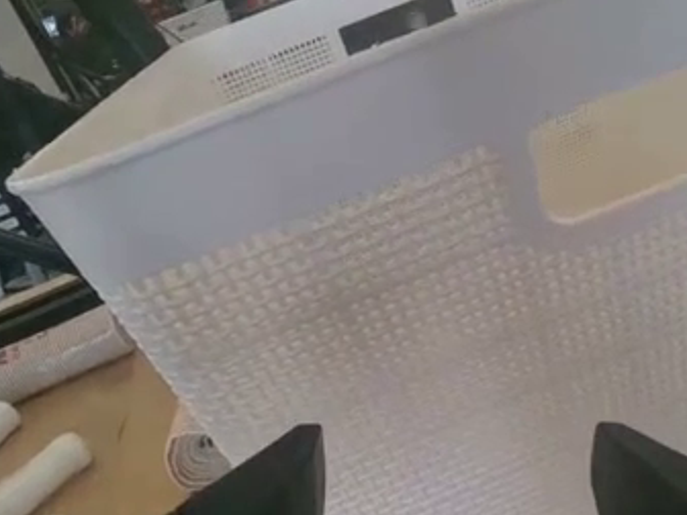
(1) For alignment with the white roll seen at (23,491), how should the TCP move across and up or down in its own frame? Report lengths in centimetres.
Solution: 25.7 to the left; 17.8 down
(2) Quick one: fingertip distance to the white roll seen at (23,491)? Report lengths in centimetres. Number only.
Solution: 41.0
